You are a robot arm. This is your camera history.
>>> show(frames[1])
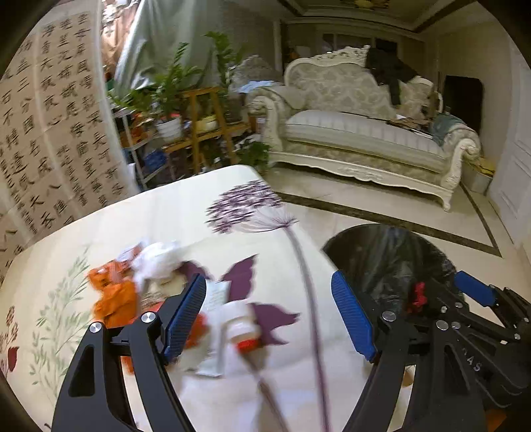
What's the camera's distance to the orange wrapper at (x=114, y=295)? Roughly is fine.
I'd say 14 cm.
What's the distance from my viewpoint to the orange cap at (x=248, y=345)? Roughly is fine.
Approximately 13 cm.
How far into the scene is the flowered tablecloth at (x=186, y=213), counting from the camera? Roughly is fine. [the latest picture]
About 29 cm from the camera.
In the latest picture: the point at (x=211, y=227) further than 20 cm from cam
yep
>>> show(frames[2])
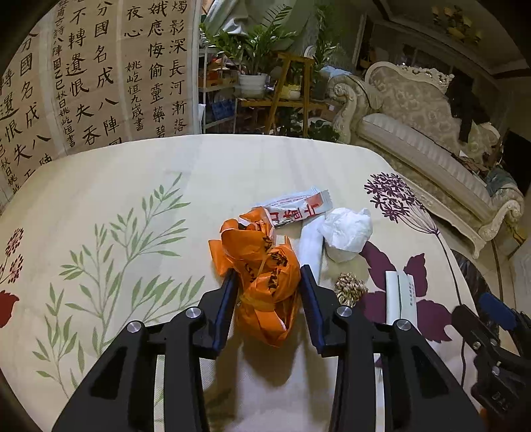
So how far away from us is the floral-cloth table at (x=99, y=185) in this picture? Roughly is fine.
19 cm from the camera.
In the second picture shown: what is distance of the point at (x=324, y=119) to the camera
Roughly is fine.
Approximately 226 cm.
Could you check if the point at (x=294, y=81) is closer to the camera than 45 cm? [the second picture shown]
nope
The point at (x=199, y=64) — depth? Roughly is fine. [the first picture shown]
111 cm.
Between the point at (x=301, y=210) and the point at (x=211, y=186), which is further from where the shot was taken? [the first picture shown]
I think the point at (x=301, y=210).
